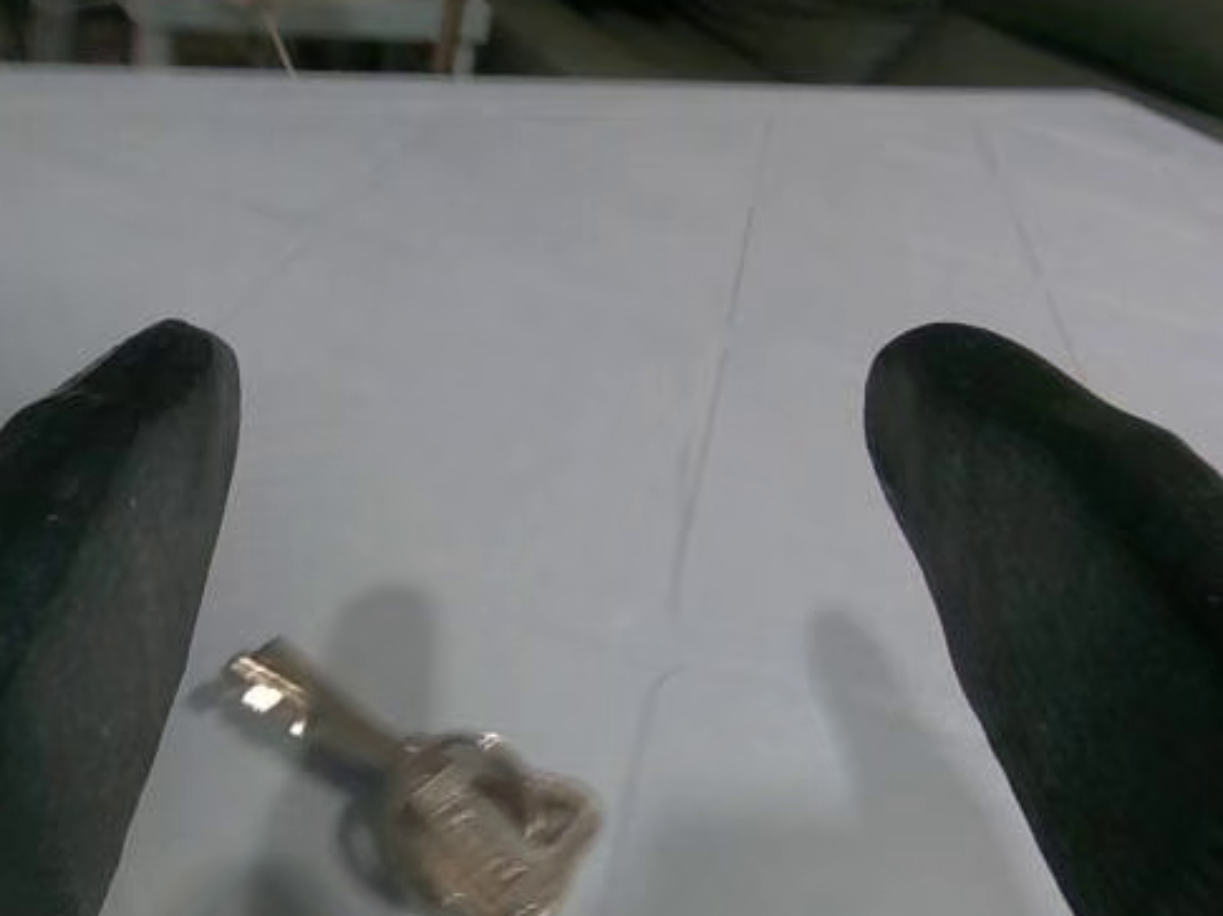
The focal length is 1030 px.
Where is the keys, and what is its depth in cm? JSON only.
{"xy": [434, 803], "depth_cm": 14.9}
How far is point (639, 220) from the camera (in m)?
0.337
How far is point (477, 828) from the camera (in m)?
0.148
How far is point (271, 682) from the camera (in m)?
0.161
